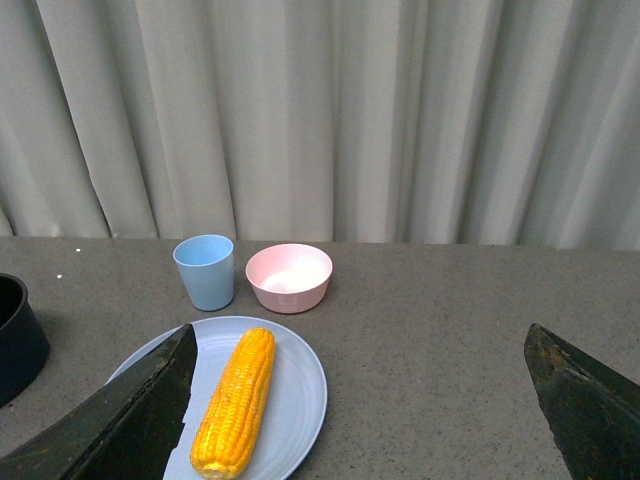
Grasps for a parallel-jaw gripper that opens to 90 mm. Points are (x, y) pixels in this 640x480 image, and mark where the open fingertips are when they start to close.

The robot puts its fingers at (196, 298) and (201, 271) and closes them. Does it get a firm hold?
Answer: Yes

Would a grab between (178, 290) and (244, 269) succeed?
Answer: Yes

